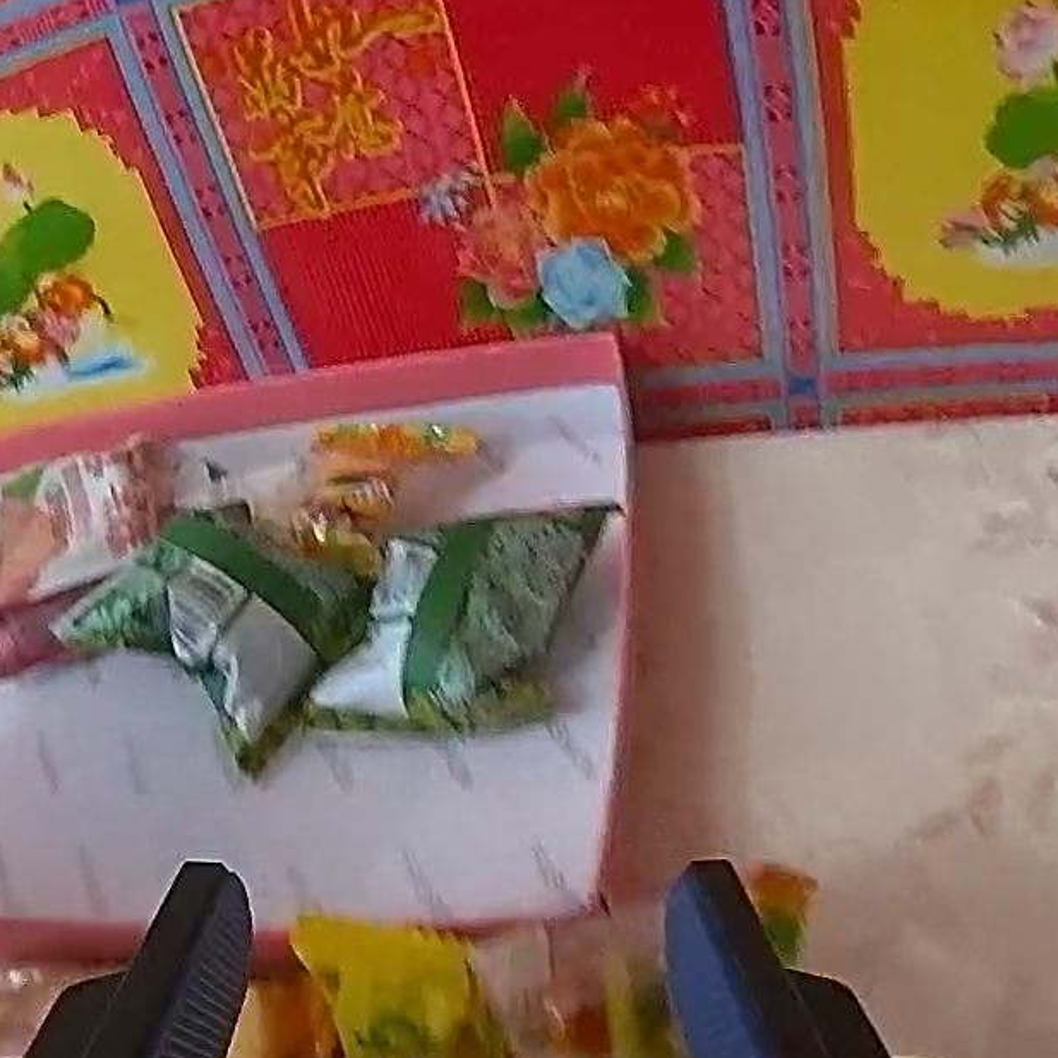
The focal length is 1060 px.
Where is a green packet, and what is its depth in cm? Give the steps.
Pixel: (465, 613)
Edges: (449, 526), (472, 730)
Size in the image = √((472 - 449)² + (730 - 526)²) = 205 px
Actual size ≈ 4.3 cm
Distance = focal length × actual size / size in the image = 1060 × 4.3 / 205 = 22.2 cm
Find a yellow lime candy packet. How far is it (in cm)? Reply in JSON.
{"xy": [398, 991], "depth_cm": 15.2}
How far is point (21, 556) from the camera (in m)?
0.267
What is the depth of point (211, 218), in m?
0.264
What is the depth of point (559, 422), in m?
0.287
